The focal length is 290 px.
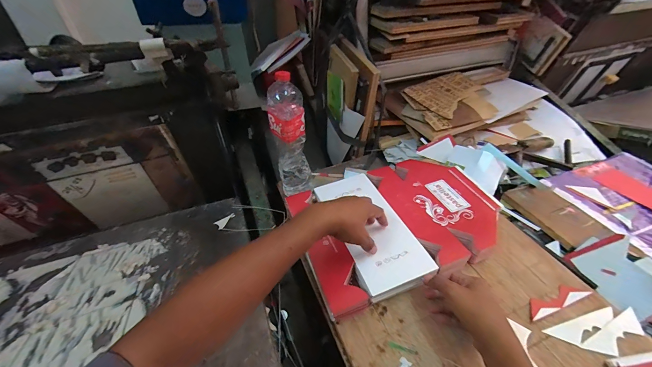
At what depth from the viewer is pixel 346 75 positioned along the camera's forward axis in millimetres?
725

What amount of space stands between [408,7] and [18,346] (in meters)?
1.018

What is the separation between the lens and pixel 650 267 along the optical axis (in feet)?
1.551

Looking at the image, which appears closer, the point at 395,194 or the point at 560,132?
the point at 395,194

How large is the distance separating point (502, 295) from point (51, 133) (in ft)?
3.027

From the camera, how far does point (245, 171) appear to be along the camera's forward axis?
2.420ft

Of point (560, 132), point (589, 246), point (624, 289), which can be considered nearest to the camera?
point (624, 289)

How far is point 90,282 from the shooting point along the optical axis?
0.535m

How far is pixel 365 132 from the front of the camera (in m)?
0.816

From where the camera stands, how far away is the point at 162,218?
0.720 m

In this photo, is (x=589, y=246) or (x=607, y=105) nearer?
(x=589, y=246)

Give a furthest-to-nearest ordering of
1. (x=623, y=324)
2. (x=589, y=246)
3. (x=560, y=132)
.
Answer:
(x=560, y=132) > (x=589, y=246) > (x=623, y=324)

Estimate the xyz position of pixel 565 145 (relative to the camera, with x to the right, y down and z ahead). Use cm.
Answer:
(67.1, -10.7, 80.6)

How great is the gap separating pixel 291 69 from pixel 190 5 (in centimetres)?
33.0

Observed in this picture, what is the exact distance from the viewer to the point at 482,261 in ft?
1.708

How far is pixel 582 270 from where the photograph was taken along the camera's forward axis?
1.726ft

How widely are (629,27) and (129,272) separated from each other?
5.510ft

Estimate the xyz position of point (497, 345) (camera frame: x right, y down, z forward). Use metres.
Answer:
(0.203, 0.192, 0.341)

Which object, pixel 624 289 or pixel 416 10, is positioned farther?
pixel 416 10

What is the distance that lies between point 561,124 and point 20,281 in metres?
1.429

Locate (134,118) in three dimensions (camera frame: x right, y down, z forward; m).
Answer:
(-0.409, -0.140, 0.617)

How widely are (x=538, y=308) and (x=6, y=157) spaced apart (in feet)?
3.404

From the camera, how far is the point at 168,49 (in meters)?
0.503
